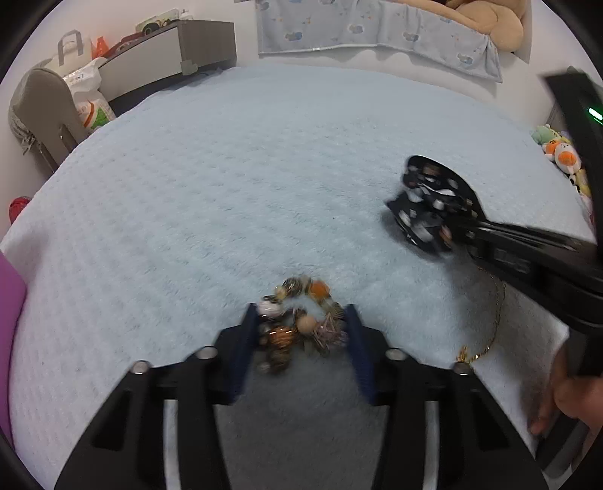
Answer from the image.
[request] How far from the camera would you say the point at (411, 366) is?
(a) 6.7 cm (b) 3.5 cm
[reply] (a)
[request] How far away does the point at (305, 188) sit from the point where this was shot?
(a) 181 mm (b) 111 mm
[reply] (a)
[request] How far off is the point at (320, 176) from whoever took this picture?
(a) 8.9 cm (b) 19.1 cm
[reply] (b)
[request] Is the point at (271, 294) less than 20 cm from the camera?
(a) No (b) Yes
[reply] (b)
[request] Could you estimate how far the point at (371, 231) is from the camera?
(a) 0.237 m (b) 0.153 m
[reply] (b)
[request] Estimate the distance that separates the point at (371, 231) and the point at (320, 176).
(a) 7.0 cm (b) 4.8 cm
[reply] (a)
